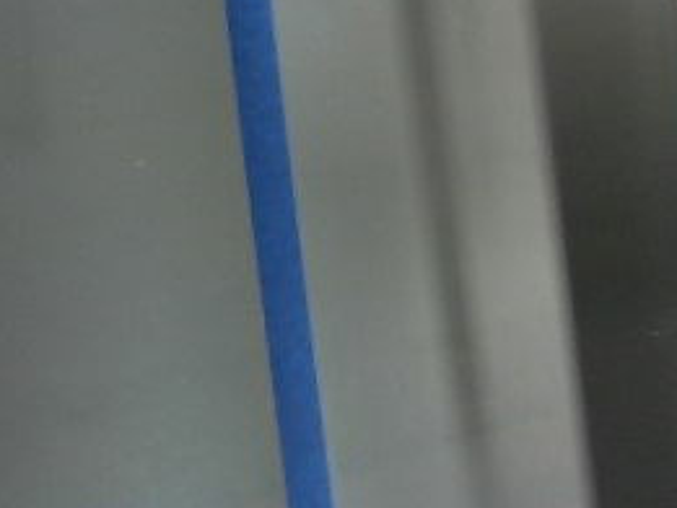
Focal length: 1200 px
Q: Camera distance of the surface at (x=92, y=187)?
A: 239 millimeters
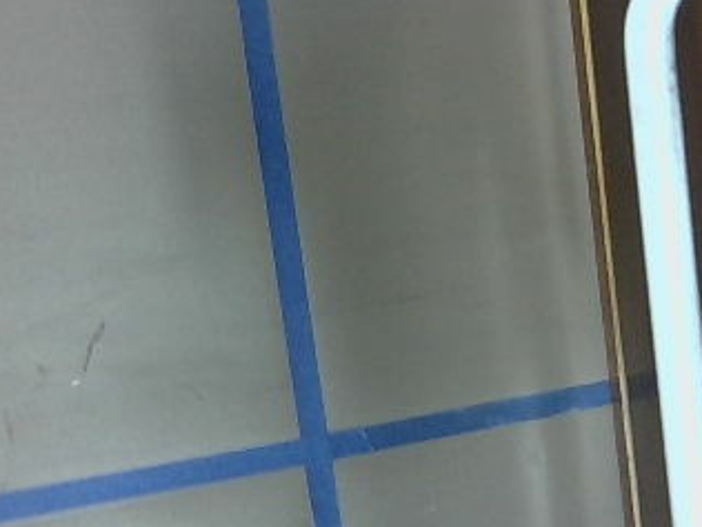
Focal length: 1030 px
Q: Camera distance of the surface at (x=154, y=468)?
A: 377 millimeters
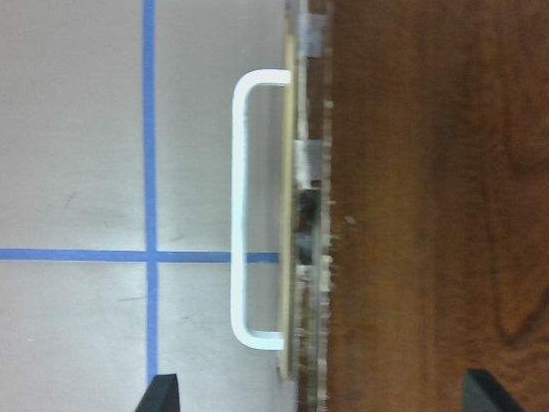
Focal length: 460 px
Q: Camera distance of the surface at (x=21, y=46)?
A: 400 millimeters
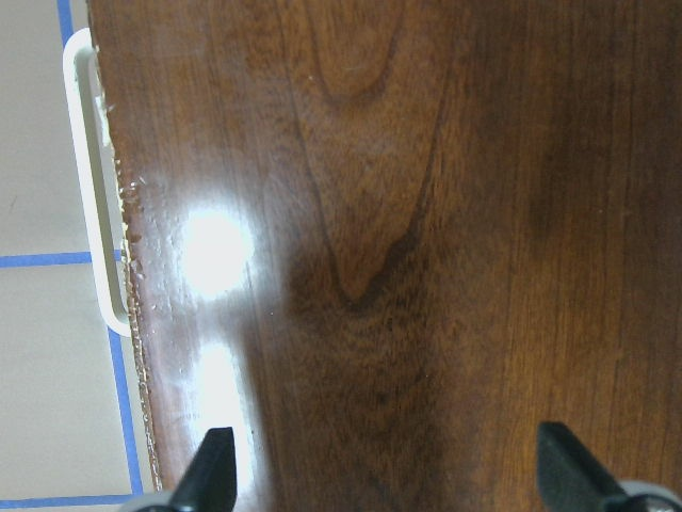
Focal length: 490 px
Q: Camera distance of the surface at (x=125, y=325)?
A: 283 millimeters
